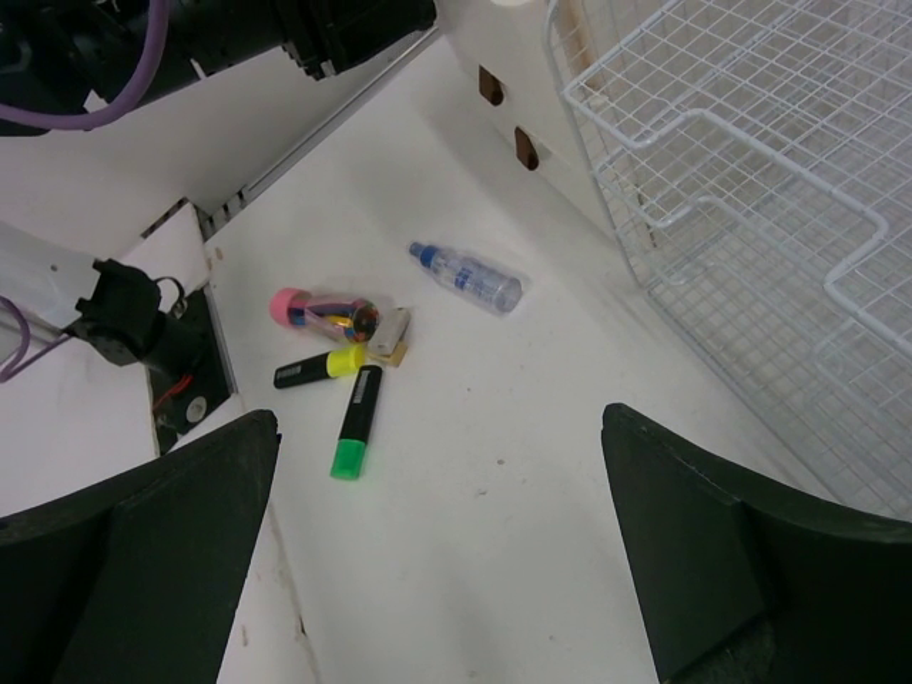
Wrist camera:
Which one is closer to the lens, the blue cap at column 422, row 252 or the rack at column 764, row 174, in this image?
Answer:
rack
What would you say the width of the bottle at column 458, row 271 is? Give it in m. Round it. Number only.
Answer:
0.03
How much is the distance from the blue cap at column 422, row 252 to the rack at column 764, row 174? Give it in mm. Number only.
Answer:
289
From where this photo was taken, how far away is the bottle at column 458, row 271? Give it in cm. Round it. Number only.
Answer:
51
